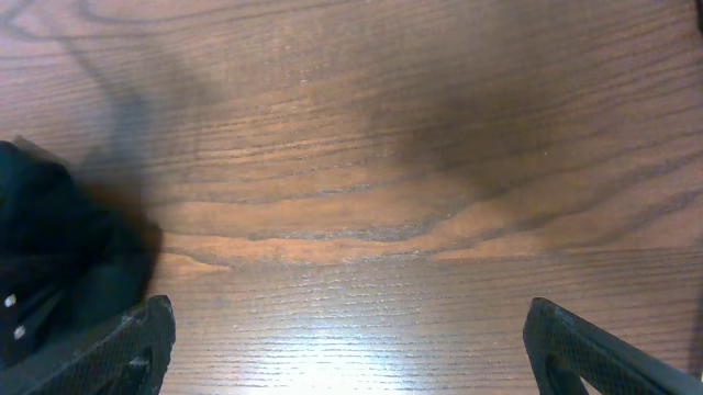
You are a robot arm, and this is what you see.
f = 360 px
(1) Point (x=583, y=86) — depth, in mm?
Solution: From where the picture was taken, point (x=583, y=86) is about 217mm away.
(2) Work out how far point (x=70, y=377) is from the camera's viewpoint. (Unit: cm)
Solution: Relative to the camera, point (x=70, y=377) sits at a depth of 6.1cm.
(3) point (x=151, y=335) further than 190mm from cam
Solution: No.
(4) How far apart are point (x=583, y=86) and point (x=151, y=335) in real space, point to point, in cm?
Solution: The distance from point (x=583, y=86) to point (x=151, y=335) is 25.4cm.
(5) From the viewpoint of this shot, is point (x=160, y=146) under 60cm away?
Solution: Yes.
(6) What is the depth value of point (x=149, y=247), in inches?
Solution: In this image, the depth of point (x=149, y=247) is roughly 10.6in.
